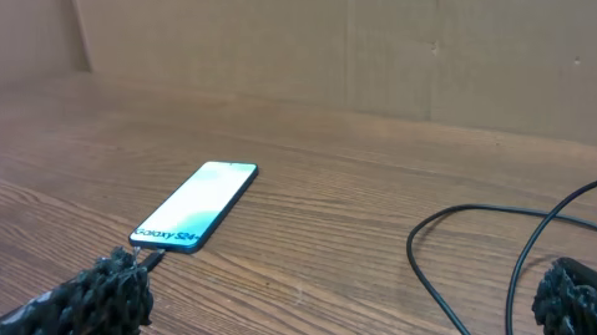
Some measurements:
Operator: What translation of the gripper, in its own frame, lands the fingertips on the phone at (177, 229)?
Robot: 0.176 m left, 0.185 m down and 0.249 m forward
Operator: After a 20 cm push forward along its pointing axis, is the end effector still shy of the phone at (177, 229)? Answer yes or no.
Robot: yes
